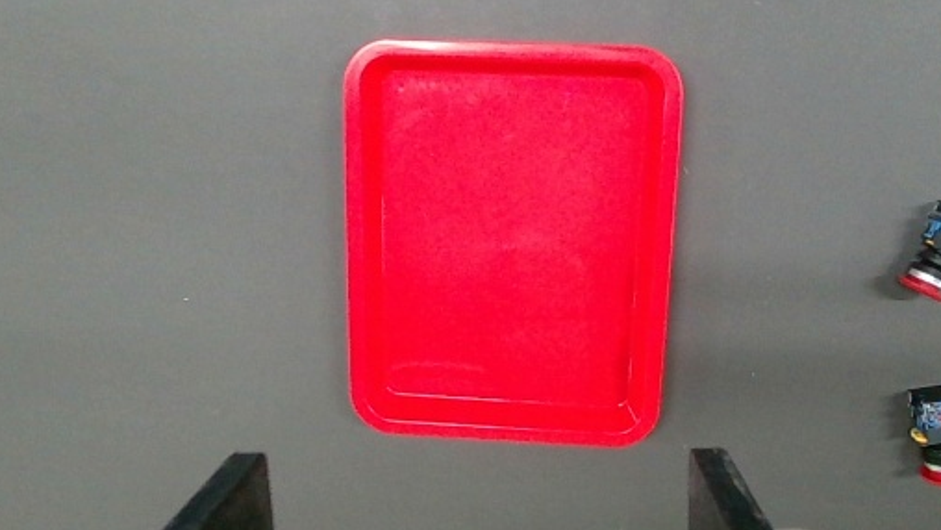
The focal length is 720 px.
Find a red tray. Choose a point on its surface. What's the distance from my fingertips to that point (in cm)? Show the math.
Where the fingertips would meet: at (483, 498), depth ~ 16.4 cm
Red tray: at (512, 167), depth ~ 59.7 cm
Ahead = object depth - fingertip depth = 59.7 - 16.4 = 43.3 cm
Right of the fingertips ~ -0.3 cm
Down from the fingertips ~ -11.1 cm
Total distance = sqrt(ahead**2 + right**2 + down**2) = sqrt(43.3**2 + (-0.3)**2 + (-11.1)**2) = 44.7 cm
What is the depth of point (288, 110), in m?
0.599
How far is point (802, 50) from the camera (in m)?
0.565
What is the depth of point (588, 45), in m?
0.574
